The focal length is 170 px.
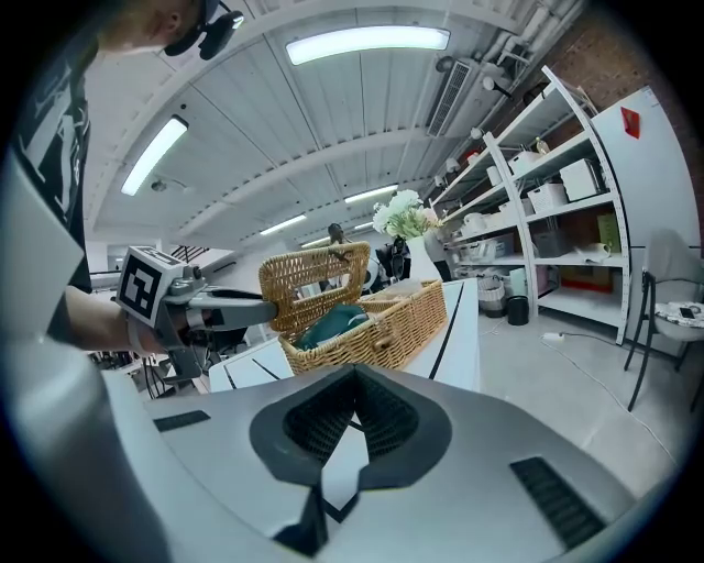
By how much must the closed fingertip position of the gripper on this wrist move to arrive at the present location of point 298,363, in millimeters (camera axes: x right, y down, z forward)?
(-54, 35, 58)

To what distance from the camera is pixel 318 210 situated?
453.1 centimetres

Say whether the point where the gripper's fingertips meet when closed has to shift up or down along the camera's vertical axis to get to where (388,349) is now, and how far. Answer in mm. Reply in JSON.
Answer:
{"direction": "down", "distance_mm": 39}

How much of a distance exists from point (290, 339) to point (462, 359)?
258 mm

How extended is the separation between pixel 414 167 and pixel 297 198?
112.53 inches

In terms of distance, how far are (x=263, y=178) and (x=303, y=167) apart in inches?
28.08

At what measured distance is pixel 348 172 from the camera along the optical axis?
306.0cm

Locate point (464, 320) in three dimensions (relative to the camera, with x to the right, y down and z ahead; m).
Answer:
(0.229, 0.079, 0.306)

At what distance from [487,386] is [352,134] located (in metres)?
3.379

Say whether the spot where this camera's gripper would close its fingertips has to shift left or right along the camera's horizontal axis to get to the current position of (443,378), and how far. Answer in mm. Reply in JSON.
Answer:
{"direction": "right", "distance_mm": 119}

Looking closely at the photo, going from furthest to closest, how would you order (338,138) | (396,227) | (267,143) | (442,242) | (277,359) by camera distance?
(442,242)
(338,138)
(267,143)
(396,227)
(277,359)

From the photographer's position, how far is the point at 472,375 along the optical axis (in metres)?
0.162

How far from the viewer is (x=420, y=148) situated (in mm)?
2647

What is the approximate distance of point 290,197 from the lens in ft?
11.059

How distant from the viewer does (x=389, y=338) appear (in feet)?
0.689

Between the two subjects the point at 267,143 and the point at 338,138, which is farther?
the point at 338,138

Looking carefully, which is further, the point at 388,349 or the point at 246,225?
the point at 246,225

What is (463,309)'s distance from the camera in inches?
14.14

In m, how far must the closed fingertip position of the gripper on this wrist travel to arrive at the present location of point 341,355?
0.073

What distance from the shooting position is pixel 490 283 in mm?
1769

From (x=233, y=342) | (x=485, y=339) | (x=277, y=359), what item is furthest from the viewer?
(x=485, y=339)

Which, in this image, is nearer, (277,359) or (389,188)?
(277,359)

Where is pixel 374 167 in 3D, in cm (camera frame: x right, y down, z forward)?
(41.1, -244.9, 309.2)

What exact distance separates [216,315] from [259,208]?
417.0cm

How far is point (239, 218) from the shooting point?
3.352m

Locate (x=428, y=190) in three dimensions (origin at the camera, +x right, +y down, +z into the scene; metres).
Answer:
(2.114, -2.662, 4.198)

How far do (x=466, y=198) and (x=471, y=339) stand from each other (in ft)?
12.068
